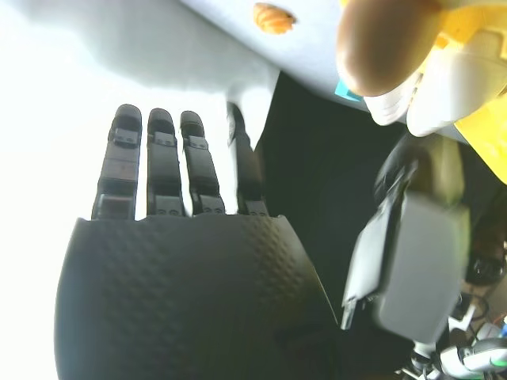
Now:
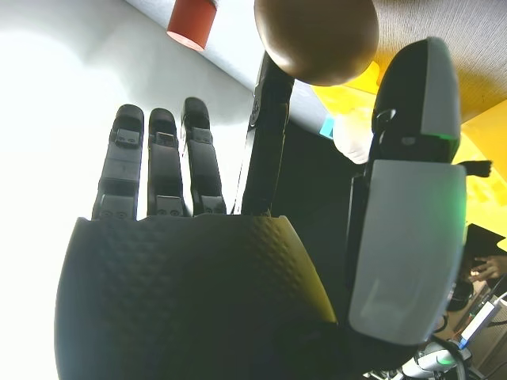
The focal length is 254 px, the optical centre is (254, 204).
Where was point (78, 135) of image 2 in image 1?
[43, 114]
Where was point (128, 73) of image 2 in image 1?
[92, 31]
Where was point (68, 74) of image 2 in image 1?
[13, 36]
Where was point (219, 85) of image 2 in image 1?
[211, 42]
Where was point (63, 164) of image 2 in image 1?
[31, 150]
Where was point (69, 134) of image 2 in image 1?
[30, 113]
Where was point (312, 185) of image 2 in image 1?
[329, 156]
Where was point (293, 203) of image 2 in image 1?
[308, 177]
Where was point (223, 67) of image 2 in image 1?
[213, 19]
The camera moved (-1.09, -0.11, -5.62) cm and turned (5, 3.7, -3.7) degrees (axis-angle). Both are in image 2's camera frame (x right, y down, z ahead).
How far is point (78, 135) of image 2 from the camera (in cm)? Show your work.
Same point in image 1: (43, 114)
Lens distortion: too large to triangulate
Depth: about 28.2 cm
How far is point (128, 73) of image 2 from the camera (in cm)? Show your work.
Same point in image 1: (92, 31)
Lens distortion: too large to triangulate
Depth: about 28.8 cm
